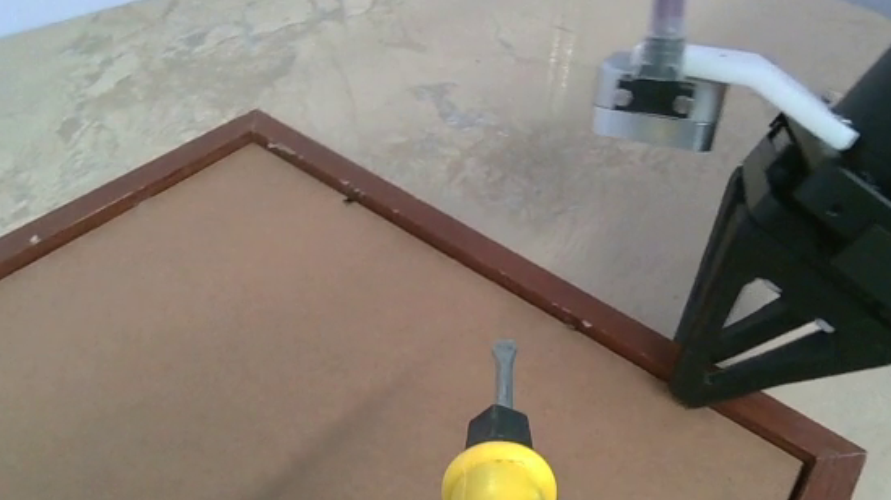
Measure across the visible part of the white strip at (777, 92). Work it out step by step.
Actual size ≈ 5.5 cm
Opposite edges: (686, 47), (854, 130)
Size in the image = √((854 - 686)² + (130 - 47)²) = 187 px
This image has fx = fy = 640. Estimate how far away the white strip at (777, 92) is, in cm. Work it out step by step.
Depth = focal length · actual size / size in the image = 640 · 5.5 / 187 = 18.8 cm
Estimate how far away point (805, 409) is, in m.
0.258
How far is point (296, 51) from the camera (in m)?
0.417
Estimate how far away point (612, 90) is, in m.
0.193
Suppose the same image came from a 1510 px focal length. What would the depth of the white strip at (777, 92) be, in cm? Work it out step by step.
Depth = focal length · actual size / size in the image = 1510 · 5.5 / 187 = 44.4 cm
